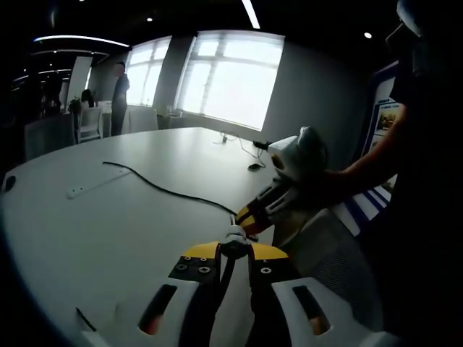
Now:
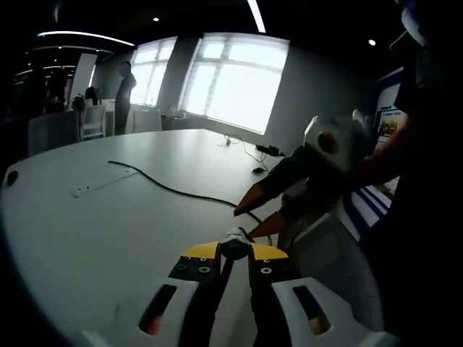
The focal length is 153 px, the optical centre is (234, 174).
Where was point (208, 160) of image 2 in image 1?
[204, 158]
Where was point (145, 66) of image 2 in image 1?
[140, 66]
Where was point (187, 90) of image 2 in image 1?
[183, 89]
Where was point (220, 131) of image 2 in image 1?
[216, 129]
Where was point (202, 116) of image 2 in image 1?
[198, 114]
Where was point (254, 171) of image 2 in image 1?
[250, 167]
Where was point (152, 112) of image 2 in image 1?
[148, 112]
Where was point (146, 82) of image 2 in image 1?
[142, 83]
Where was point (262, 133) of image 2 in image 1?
[260, 129]
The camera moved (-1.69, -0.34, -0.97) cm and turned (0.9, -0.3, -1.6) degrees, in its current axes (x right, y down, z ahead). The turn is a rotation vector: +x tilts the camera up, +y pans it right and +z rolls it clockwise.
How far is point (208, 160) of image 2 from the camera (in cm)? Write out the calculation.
Match in image 1: (204, 158)
Lens distortion: small
Without the rotation = (204, 158) rotated by (-0.9, 0.3, 1.6) degrees = (205, 160)
Shift in x = 205 - 208 = -3 px, too small to triangulate
Depth: about 90.7 cm
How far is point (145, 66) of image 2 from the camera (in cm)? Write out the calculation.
Match in image 1: (140, 66)
Lens distortion: too large to triangulate
Depth: about 276.0 cm
